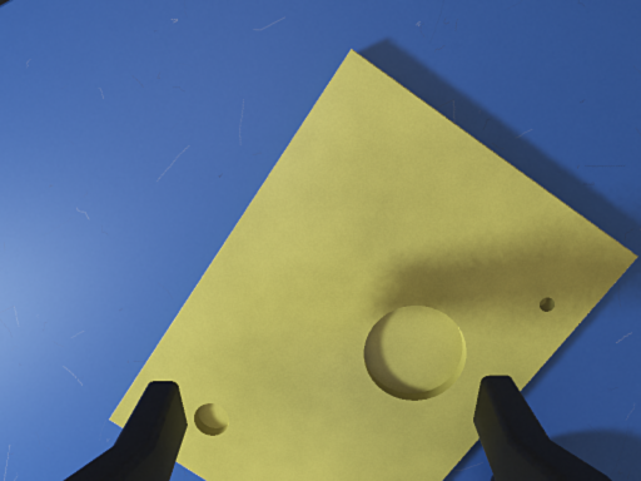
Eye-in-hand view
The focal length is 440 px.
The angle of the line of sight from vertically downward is 11 deg.
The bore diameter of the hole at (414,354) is 45 millimetres.
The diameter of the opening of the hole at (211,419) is 17 millimetres.
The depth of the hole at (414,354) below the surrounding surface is 6 millimetres.
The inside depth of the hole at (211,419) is 6 millimetres.
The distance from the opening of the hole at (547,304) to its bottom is 8 millimetres.
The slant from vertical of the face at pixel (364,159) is 90 deg.
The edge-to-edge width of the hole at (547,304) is 6 millimetres.
